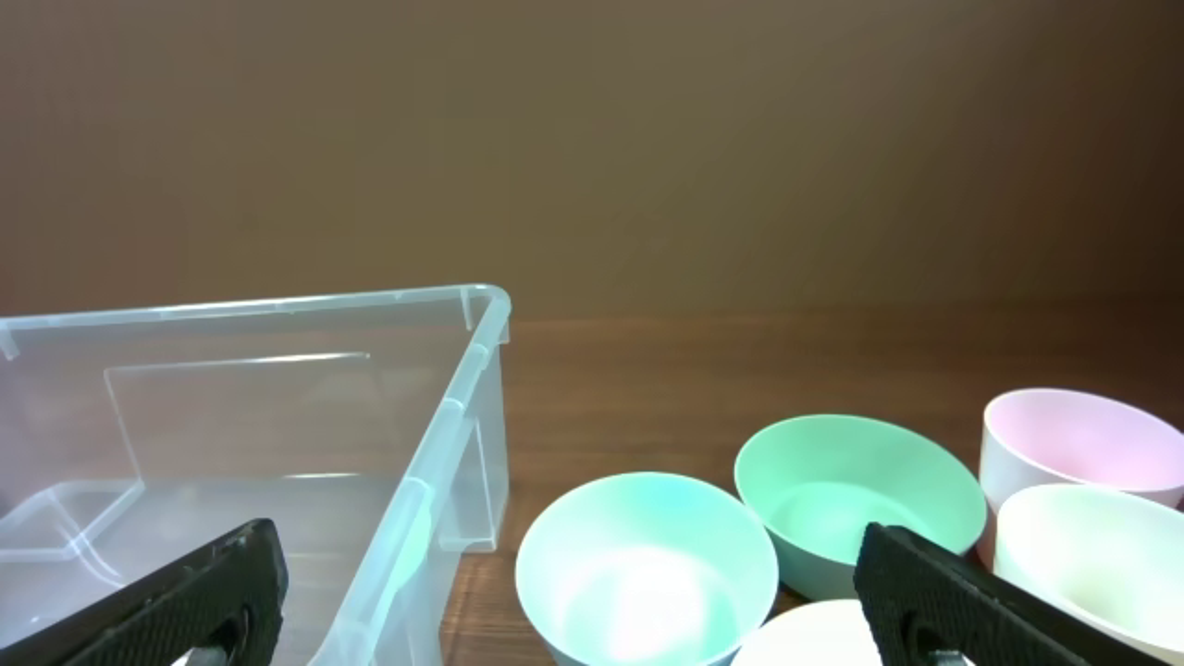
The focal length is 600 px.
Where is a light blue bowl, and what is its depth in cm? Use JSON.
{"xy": [644, 565], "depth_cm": 32.5}
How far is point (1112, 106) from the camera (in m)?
0.513
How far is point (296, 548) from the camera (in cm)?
36.0
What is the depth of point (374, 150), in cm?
57.9
